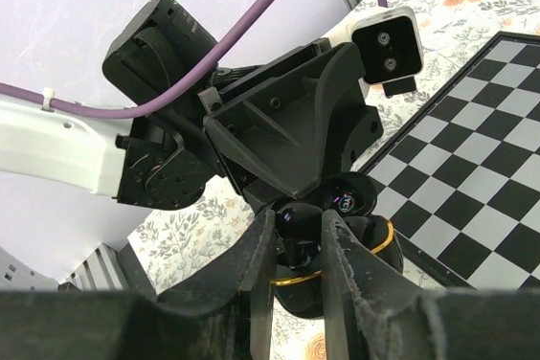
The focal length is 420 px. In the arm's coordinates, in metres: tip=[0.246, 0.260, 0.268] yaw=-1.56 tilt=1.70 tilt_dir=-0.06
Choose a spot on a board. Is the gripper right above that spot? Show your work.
Board: at (537, 173)
Going straight down, the gripper lands at: (298, 219)
Gap right in the picture ≈ 0.114 m
Gap up in the picture ≈ 0.184 m
Picture right, in the arm's axes = (cos(yaw), sin(yaw)) = (cos(-1.56), sin(-1.56)) = (0.011, -1.000)
Picture up, in the arm's axes = (-sin(yaw), cos(yaw)) = (1.000, 0.011)
Move = gap right × picture right + gap up × picture up = 0.114 × (0.011, -1.000) + 0.184 × (1.000, 0.011) = (0.185, -0.112) m
New position = tip + move = (0.246, 0.260) + (0.185, -0.112) = (0.431, 0.148) m
Length of the move = √(0.185² + (-0.112)²) = 0.216 m
Lined up (within 0.02 m)? 0.216 ≥ 0.02, so no
